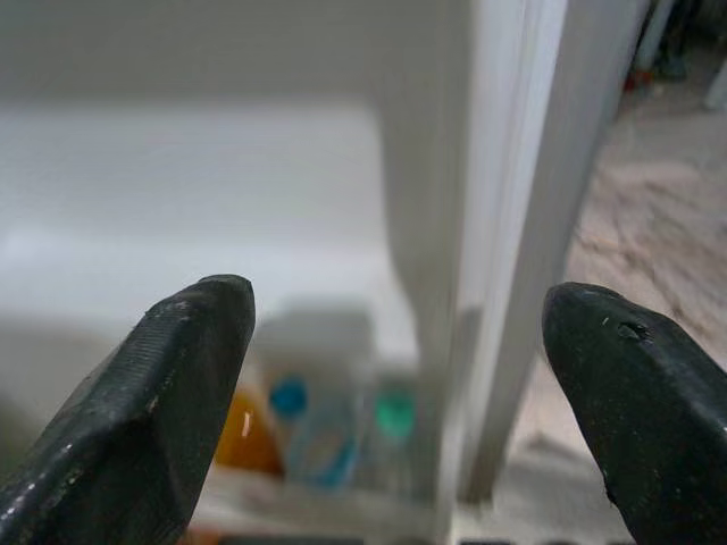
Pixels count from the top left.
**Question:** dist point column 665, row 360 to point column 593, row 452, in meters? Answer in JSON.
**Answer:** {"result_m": 0.026}

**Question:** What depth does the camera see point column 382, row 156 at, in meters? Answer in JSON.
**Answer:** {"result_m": 0.234}

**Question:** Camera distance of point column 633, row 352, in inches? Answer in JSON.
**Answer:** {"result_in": 2.8}

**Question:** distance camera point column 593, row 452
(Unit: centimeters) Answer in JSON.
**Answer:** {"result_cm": 8.4}

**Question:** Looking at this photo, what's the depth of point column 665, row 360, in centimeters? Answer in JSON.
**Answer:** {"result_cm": 6.7}

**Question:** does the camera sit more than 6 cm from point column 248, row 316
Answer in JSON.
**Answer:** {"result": true}

